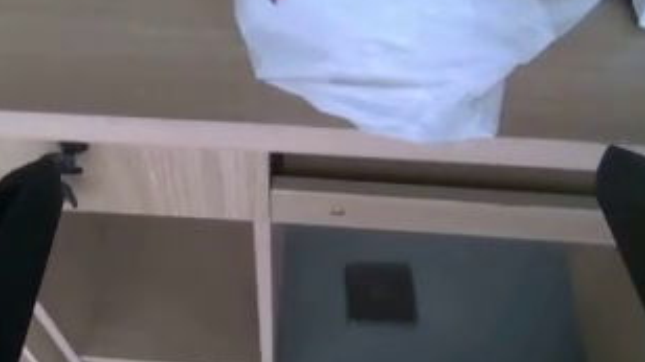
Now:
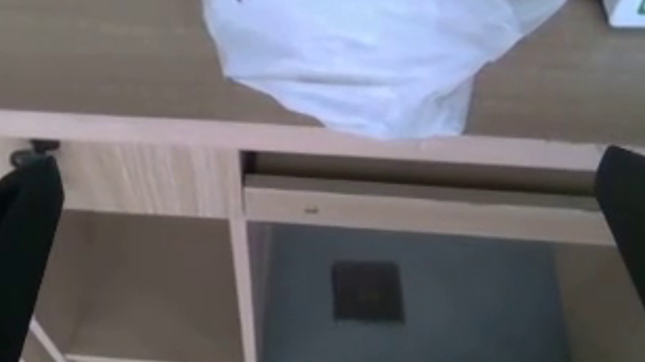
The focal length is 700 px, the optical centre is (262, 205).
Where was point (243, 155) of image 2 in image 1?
[271, 158]
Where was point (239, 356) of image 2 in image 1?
[256, 358]
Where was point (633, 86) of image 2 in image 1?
out of view
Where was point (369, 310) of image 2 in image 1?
[381, 311]
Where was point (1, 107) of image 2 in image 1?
[32, 110]
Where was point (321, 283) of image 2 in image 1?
[334, 284]
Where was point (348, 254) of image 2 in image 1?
[361, 255]
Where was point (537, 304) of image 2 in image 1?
[550, 305]
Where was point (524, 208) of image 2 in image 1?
[552, 209]
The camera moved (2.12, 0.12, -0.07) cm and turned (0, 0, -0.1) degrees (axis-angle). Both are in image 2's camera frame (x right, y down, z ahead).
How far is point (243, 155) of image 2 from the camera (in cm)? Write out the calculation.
In image 1: (271, 158)
Lens distortion: small
Corrected for the turn = (271, 158) rotated by (0, 0, 0.1) degrees = (271, 158)
Shift in x = 271 - 243 = 28 px
Pixels from centre = 271 - 262 = 9 px
Depth = (focal length × move right - pixels from centre × move ahead) / shift = (700 × 2.12 - 9 × (-0.07)) / 28 = (1484 - (-0.63)) / 28 = 1484.63 / 28 = 53.0 cm
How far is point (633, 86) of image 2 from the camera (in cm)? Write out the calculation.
In image 1: out of view, so can't triangulate
Depth by eye ≈ 47.4 cm
